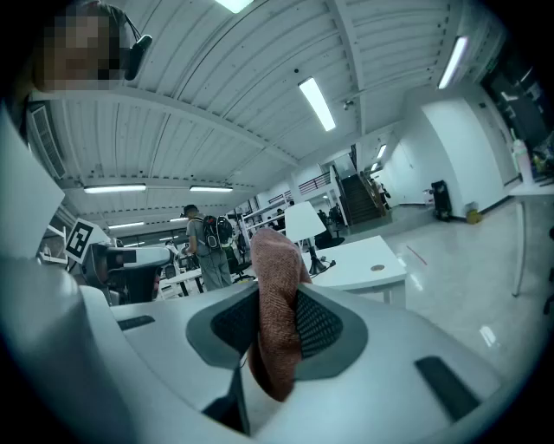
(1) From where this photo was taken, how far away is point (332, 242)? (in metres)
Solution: approx. 2.673 metres
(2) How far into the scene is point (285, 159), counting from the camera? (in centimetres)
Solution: approx. 320.3 centimetres
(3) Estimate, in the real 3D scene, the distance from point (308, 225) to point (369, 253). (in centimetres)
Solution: approx. 40.9 centimetres
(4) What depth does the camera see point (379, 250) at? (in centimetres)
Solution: approx. 62.2 centimetres
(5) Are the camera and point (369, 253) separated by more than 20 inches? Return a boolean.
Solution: true
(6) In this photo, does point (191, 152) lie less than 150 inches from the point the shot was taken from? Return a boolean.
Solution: true
